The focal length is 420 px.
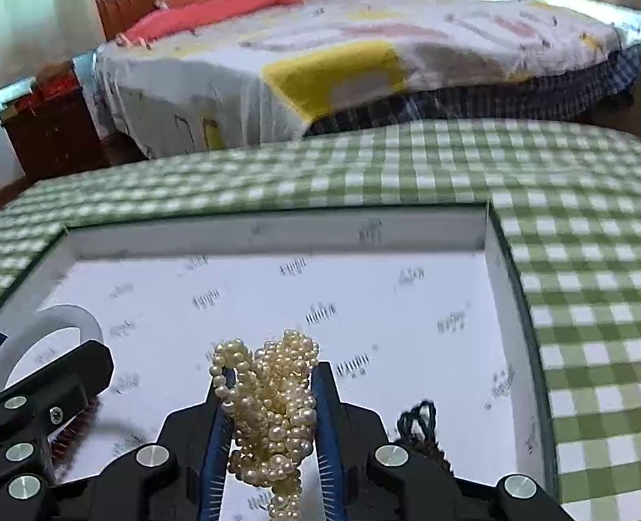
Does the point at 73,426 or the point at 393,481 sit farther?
the point at 73,426

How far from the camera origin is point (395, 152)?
432mm

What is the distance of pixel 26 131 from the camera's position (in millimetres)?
1653

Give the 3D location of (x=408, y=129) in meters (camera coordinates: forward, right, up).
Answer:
(0.464, 0.104, 0.149)

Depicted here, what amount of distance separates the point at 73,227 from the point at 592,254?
0.397 m

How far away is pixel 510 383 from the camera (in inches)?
7.12

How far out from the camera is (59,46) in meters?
1.772

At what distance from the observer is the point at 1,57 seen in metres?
1.592

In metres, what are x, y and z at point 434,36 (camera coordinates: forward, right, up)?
(0.653, 0.209, 0.391)

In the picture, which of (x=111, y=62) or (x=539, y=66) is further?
(x=111, y=62)

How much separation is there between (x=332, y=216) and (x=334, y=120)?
1.104 feet

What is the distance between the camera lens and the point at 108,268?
0.305 m

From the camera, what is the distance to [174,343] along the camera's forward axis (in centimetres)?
23.4

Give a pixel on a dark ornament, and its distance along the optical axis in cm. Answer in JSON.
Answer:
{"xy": [417, 423], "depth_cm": 16.9}

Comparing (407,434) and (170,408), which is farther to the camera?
(170,408)

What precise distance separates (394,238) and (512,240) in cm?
8.4

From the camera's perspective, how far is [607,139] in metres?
0.412
